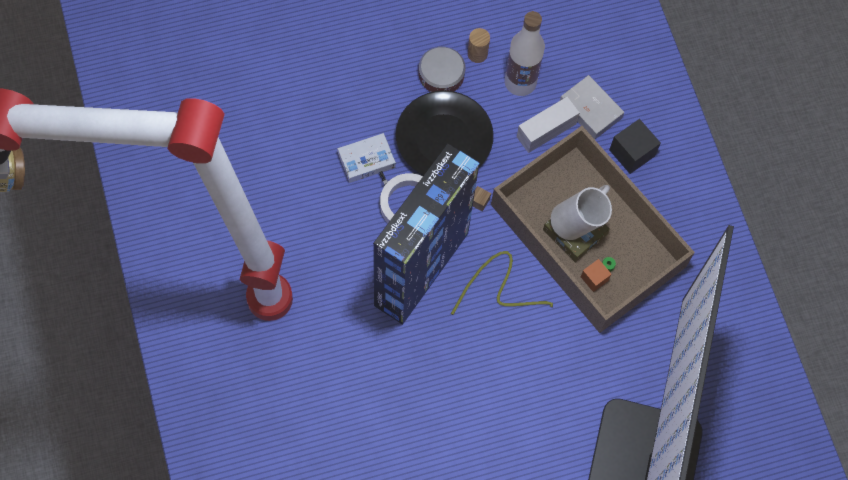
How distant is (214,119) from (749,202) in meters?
1.84

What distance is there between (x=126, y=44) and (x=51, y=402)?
0.92m

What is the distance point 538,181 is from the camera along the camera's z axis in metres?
2.59

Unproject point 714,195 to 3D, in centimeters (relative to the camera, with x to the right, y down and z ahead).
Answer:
(52.0, -8.0, 258.9)

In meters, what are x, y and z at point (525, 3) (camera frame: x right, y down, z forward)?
(0.191, -0.444, 2.717)

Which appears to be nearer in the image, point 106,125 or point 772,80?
point 106,125

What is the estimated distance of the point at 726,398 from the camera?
8.059 ft

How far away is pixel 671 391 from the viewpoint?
7.401ft

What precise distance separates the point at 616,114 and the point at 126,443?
4.296 feet

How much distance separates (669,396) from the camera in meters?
2.27

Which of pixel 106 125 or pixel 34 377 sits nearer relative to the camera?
pixel 106 125

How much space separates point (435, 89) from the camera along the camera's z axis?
2624mm

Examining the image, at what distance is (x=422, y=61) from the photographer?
8.623 ft

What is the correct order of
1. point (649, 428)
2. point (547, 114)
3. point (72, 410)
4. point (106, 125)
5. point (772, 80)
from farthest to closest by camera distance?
point (772, 80)
point (72, 410)
point (547, 114)
point (649, 428)
point (106, 125)

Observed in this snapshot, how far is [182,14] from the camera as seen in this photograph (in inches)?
105.84

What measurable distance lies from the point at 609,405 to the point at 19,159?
1.04m

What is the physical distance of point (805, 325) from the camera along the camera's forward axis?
129.11 inches
